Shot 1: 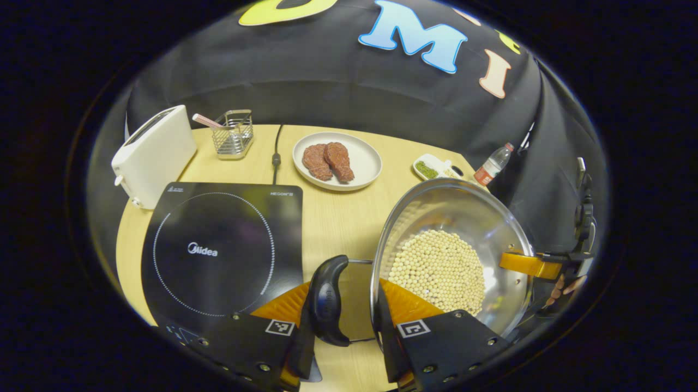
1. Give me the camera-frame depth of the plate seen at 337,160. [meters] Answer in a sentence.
I'd estimate 0.390 m.
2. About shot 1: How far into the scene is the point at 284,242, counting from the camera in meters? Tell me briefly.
0.216 m, roughly.
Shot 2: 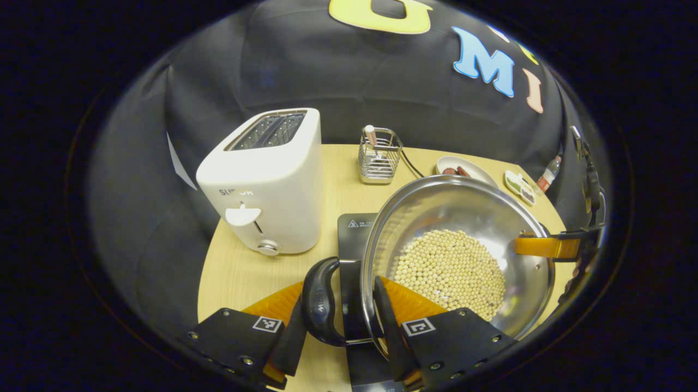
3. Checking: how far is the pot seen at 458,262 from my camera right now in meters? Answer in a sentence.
Its depth is about 0.189 m.
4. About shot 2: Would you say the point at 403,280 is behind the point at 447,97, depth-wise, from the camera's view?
no
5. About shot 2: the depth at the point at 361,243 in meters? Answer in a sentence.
It's roughly 0.215 m from the lens.
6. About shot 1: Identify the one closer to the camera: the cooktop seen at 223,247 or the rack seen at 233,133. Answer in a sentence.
I'd say the cooktop.
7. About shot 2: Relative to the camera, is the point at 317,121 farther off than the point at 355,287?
yes
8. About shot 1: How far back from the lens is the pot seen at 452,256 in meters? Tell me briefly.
Approximately 0.218 m.
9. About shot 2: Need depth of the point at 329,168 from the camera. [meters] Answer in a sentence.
The camera is 0.427 m from the point at 329,168.
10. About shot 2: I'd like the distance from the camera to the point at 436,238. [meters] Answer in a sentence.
It's about 0.214 m away.
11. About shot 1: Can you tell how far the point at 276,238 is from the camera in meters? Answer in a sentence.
Its depth is about 0.215 m.
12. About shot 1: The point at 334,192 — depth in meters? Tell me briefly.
Looks like 0.365 m.
